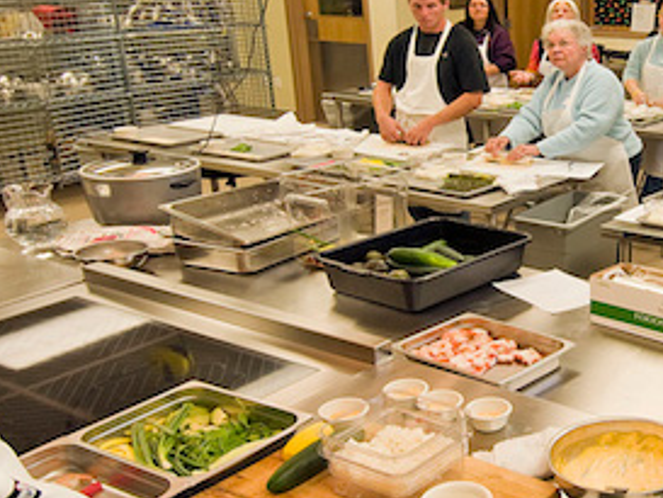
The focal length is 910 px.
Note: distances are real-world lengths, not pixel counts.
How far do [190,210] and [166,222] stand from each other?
1.92 feet

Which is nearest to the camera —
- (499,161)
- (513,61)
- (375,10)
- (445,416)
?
(445,416)

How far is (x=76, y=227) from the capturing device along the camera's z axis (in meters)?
3.21

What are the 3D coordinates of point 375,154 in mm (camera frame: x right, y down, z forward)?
(206, -425, 4194)

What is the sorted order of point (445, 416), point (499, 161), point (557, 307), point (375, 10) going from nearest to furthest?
point (445, 416) → point (557, 307) → point (499, 161) → point (375, 10)

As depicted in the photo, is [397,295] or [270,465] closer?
[270,465]

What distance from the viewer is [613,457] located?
1.44m

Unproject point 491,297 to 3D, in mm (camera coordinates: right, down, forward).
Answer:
(405, 123, 2309)

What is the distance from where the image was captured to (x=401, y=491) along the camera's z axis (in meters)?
1.33

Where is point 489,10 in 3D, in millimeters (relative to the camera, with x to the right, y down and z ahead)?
(1079, -1639, 6261)

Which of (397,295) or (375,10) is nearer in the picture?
(397,295)

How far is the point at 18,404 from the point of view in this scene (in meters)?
1.93

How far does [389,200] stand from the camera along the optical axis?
2.78 m

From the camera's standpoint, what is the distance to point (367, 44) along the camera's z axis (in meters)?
8.54

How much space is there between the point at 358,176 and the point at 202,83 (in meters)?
3.49

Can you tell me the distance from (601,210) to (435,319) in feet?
4.09

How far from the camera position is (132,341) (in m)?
2.22

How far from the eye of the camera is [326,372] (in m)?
1.97

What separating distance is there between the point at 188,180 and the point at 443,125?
62.2 inches

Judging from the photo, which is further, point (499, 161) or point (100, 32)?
point (100, 32)

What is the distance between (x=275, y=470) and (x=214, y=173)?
10.3ft

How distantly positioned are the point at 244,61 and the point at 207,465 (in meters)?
6.10

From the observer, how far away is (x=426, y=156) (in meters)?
4.08
